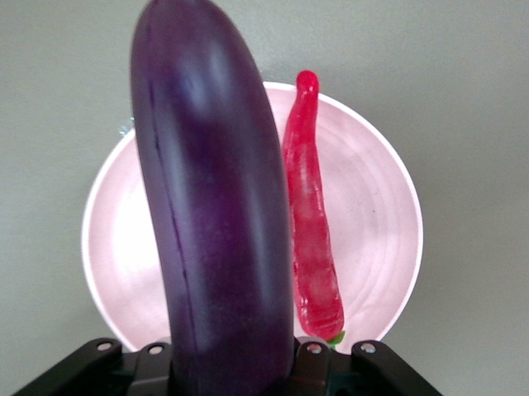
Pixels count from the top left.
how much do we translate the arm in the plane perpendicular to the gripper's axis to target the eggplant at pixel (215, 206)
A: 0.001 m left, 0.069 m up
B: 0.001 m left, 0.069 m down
A
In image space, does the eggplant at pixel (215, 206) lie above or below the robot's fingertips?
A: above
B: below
A
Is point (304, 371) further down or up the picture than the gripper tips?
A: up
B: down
B
